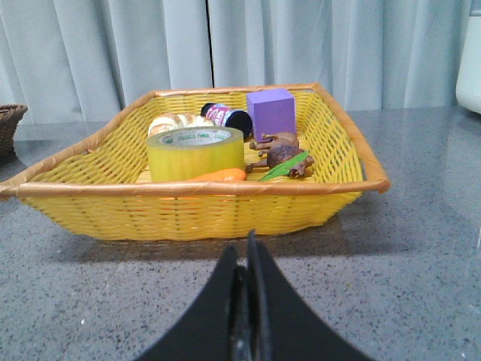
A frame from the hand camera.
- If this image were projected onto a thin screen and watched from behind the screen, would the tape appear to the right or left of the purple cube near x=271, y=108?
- Right
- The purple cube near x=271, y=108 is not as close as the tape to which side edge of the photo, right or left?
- Left
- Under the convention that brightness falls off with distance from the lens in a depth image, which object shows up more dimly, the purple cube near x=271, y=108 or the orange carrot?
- The purple cube
